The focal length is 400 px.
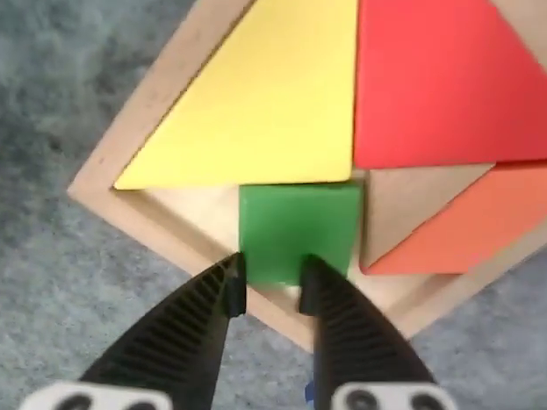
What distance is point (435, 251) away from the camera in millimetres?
126

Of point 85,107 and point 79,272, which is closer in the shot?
point 85,107

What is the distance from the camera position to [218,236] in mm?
130

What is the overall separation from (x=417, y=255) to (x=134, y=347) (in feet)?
0.285

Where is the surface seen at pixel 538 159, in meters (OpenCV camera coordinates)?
(0.074, -0.013, 0.112)

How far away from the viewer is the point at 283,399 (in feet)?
0.559

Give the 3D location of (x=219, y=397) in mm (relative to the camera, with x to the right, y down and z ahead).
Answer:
(-23, 81, 170)

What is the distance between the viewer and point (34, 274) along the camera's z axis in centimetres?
13.9

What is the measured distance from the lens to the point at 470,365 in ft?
0.519

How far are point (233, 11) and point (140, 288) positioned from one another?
3.80 inches

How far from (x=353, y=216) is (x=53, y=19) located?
0.097m

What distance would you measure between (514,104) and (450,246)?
0.045 metres

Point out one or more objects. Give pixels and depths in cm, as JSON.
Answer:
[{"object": "orange triangle", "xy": [464, 231], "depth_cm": 12.2}, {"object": "green square", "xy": [298, 225], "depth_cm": 11.9}, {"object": "square wooden tray", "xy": [147, 108], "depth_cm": 10.7}, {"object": "yellow triangle", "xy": [271, 108], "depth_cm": 10.6}, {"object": "red triangle", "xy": [438, 81], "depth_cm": 10.2}]

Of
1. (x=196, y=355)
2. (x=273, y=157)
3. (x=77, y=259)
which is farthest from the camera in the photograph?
(x=77, y=259)

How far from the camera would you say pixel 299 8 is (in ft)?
0.312

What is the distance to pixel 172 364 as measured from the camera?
0.082m

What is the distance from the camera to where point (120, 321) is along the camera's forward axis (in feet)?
0.491

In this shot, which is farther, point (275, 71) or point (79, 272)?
point (79, 272)
